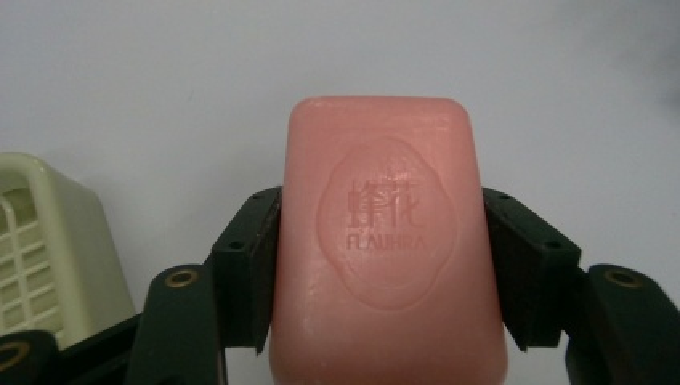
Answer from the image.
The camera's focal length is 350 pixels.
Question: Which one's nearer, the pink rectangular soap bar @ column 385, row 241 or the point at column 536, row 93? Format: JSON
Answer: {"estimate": "pink rectangular soap bar @ column 385, row 241"}

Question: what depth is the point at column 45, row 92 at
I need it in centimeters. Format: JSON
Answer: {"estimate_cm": 19}

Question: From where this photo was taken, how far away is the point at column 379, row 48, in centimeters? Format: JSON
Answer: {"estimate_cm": 21}

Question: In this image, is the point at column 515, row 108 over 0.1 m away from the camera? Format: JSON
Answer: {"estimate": true}

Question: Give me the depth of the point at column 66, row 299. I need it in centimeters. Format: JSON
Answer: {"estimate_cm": 11}

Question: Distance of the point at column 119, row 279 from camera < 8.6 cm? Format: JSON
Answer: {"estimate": false}

